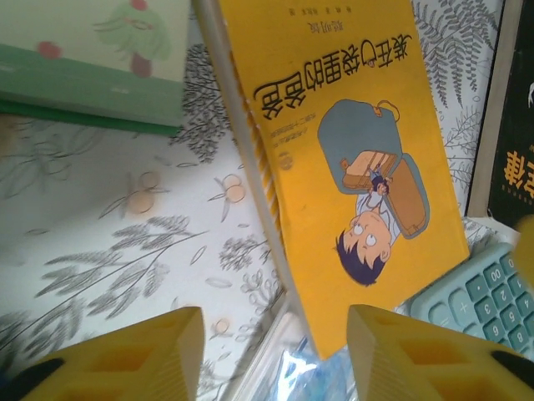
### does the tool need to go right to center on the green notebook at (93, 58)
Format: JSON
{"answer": false}

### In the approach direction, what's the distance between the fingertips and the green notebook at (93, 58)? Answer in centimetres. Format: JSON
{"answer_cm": 7.3}

